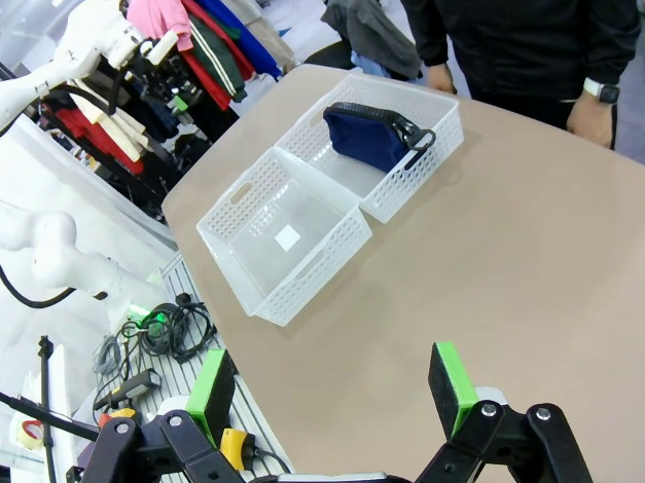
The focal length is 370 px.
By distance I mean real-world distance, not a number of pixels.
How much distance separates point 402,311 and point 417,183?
0.648 ft

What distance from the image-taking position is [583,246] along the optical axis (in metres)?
0.37

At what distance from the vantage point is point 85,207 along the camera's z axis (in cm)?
167.1

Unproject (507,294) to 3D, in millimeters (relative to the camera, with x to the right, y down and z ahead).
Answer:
(214, 61, 393)

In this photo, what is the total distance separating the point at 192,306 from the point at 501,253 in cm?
73.1

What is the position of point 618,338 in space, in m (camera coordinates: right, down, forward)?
(0.310, 0.100, 0.293)

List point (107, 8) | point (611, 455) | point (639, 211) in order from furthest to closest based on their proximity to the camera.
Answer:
point (107, 8) → point (639, 211) → point (611, 455)

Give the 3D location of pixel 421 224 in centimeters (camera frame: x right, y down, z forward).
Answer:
(13.9, -2.4, 51.3)

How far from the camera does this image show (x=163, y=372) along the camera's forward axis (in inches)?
33.25

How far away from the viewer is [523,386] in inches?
12.95

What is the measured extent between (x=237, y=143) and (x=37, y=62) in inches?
142.35

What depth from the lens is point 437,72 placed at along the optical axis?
0.78 metres

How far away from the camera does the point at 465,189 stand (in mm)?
502

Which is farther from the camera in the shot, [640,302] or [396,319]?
[396,319]

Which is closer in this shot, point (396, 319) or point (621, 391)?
point (621, 391)

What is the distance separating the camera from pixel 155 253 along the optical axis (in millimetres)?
2025

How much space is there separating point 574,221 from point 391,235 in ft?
0.84

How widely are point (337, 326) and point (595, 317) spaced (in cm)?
32.6

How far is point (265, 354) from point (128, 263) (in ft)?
5.65

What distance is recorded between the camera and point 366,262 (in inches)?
20.82

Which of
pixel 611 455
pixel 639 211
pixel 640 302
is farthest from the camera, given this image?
pixel 639 211

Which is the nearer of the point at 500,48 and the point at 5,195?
the point at 500,48

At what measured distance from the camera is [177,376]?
2.659ft
